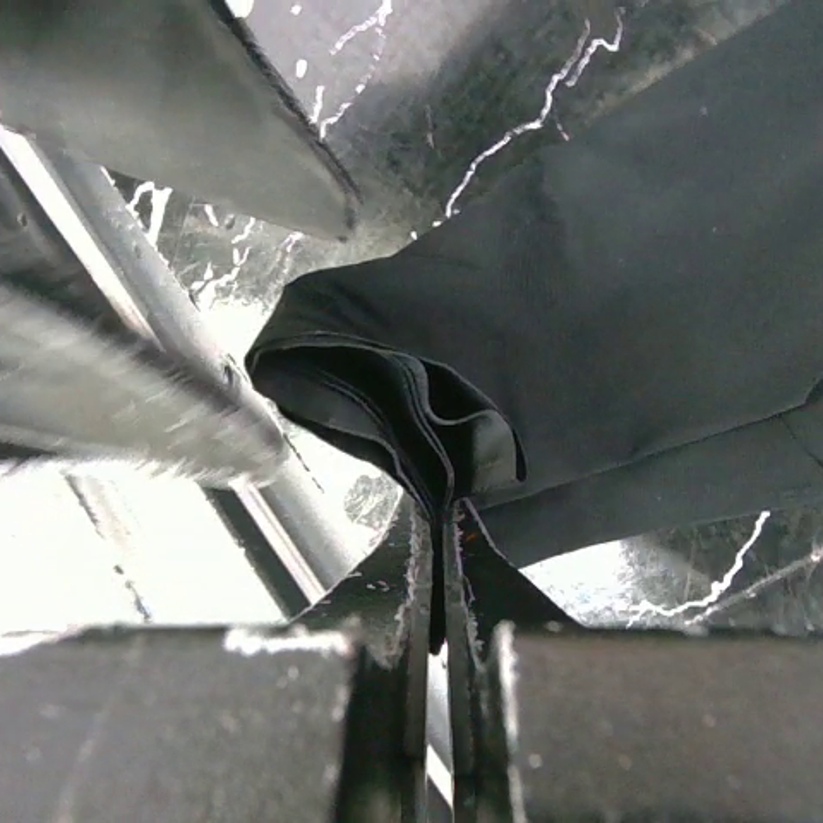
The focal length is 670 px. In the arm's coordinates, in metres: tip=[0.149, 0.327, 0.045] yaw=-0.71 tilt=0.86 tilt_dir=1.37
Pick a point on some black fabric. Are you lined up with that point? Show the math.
Black fabric: at (712, 312)
Where the gripper would land if it went straight down: (496, 479)
Error right in the image ≈ 0.051 m
Error up in the image ≈ 0.042 m
Image right, in the arm's axes = (cos(yaw), sin(yaw)) = (cos(-0.71), sin(-0.71)) = (0.758, -0.652)
Image up, in the arm's axes = (-sin(yaw), cos(yaw)) = (0.652, 0.758)
Move = error right × image right + error up × image up = 0.051 × (0.758, -0.652) + 0.042 × (0.652, 0.758) = (0.066, -0.001) m
Target = tip + move = (0.149, 0.327) + (0.066, -0.001) = (0.215, 0.326) m
Distance to move = √(0.066² + (-0.001)²) = 0.066 m
Lined up (within 0.02 m)? 0.066 ≥ 0.02, so no
